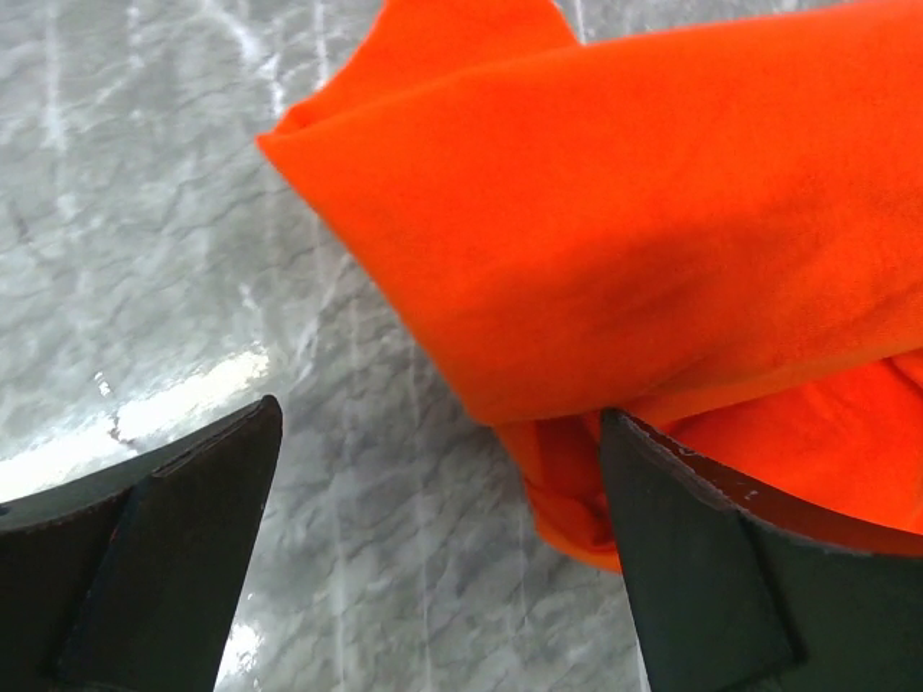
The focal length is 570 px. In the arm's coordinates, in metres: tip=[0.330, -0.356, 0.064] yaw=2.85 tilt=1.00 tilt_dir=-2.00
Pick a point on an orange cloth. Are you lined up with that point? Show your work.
Orange cloth: pixel (661, 227)
Where the gripper would land if lowered straight down: (415, 414)
Gap right in the picture ≈ 0.048 m
Gap up in the picture ≈ 0.046 m
Picture right, in the arm's axes = (cos(yaw), sin(yaw)) = (cos(2.85), sin(2.85)) = (-0.958, 0.287)
Picture up, in the arm's axes = (-sin(yaw), cos(yaw)) = (-0.287, -0.958)
Move = gap right × picture right + gap up × picture up = 0.048 × (-0.958, 0.287) + 0.046 × (-0.287, -0.958) = (-0.059, -0.030) m
Goal = tip + move = (0.330, -0.356) + (-0.059, -0.030) = (0.271, -0.386) m
Length of the move = √((-0.059)² + (-0.030)²) = 0.066 m
Lined up (within 0.02 m)? 0.066 ≥ 0.02, so no
